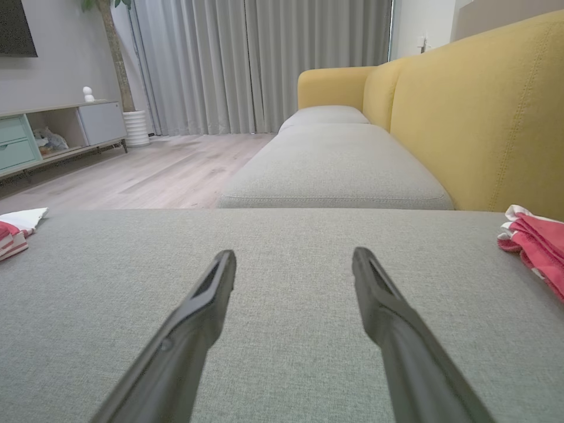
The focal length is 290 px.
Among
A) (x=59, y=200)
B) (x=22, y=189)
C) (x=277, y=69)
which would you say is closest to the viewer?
(x=59, y=200)

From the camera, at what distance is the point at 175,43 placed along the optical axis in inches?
139.30

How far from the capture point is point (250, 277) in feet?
0.954

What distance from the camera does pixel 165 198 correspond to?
1.690 m

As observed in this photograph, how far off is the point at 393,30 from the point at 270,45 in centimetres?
132.2

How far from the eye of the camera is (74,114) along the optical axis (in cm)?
241.9

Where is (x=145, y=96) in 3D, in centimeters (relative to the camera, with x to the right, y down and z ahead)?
(-171.3, -144.9, 379.4)

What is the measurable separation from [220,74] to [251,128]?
699 mm

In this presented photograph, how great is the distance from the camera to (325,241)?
0.353m

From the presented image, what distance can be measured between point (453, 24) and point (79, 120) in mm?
2708

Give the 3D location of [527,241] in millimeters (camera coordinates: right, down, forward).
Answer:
(242, 29, 271)

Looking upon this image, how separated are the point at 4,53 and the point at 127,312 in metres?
2.844

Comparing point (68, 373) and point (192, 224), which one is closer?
point (68, 373)

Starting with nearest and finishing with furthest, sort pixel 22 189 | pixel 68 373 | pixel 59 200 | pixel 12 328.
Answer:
1. pixel 68 373
2. pixel 12 328
3. pixel 59 200
4. pixel 22 189

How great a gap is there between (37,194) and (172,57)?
242.3cm

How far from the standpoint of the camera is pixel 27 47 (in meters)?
2.237

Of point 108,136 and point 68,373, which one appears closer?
point 68,373

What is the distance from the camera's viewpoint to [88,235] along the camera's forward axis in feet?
1.347

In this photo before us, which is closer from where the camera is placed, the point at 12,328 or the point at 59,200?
the point at 12,328

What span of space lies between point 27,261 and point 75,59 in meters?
3.254

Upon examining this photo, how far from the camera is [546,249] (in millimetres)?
253

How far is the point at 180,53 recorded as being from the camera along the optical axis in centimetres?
357.1

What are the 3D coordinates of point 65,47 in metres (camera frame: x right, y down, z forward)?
(-1.928, -1.463, 2.667)
